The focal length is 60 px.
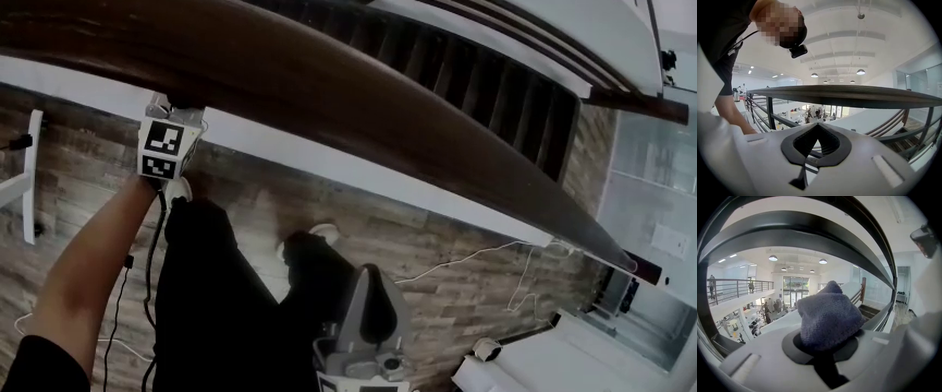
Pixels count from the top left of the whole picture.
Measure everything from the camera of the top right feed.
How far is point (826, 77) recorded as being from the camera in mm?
5658

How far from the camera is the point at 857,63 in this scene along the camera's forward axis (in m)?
2.914

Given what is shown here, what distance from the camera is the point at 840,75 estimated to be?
4.852 meters

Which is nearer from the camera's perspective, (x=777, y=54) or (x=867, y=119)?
(x=867, y=119)

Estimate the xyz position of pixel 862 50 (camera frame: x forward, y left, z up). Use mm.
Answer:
(1889, -1955, 2127)

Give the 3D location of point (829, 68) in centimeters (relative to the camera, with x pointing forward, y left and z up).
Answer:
(381.3, -70.9, 198.7)

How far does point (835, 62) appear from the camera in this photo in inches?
129.37

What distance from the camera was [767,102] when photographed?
1.061 feet

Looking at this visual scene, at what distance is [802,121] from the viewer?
4328 millimetres

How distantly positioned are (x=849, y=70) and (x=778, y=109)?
4967 mm

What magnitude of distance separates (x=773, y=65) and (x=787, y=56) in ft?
3.123

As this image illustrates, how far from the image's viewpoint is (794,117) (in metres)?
3.502

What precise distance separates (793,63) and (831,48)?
2.219 metres

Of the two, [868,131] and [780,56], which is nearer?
[868,131]

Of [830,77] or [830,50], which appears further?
[830,77]

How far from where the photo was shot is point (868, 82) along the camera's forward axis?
3.127 m

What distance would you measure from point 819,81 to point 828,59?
9.771 feet

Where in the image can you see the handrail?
[857, 95]
